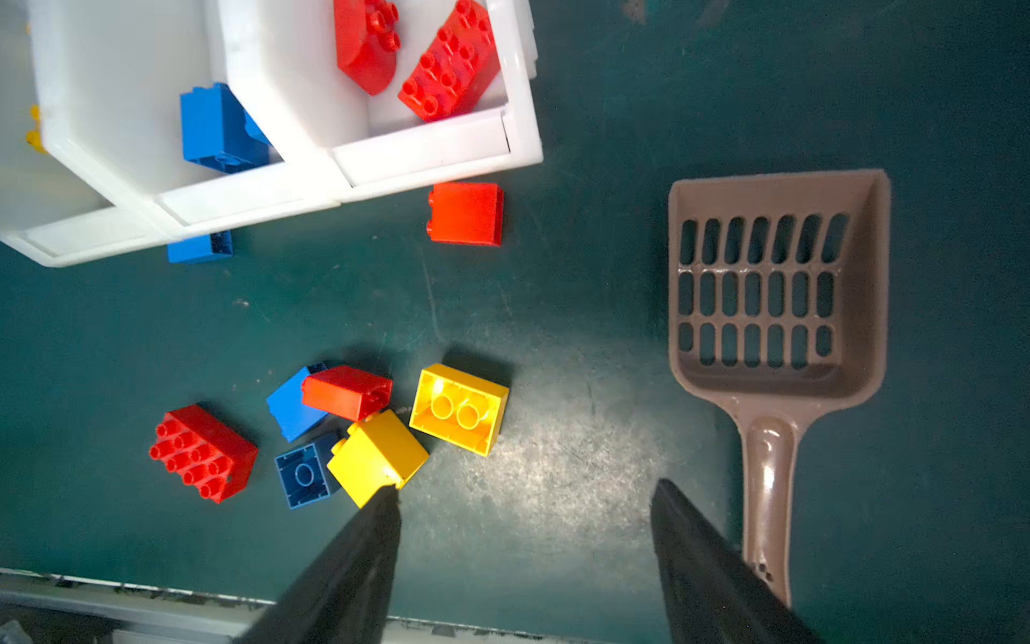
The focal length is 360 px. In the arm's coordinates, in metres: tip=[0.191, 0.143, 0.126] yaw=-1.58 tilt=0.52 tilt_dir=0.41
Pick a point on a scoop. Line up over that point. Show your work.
Scoop: pixel (781, 279)
Where the gripper would land: (560, 391)
Gap right in the image ≈ 0.112 m
Gap up in the image ≈ 0.059 m
Image right, in the arm's axes = (cos(yaw), sin(yaw)) = (cos(-1.58), sin(-1.58)) = (-0.009, -1.000)
Image up, in the arm's axes = (-sin(yaw), cos(yaw)) = (1.000, -0.009)
Move = gap right × image right + gap up × image up = 0.112 × (-0.009, -1.000) + 0.059 × (1.000, -0.009) = (0.058, -0.113) m
Target = tip + move = (0.191, 0.143) + (0.058, -0.113) = (0.249, 0.030) m
Distance to move = √(0.058² + (-0.113)²) = 0.127 m
Lined up already (within 0.02 m)? 0.127 ≥ 0.02, so no
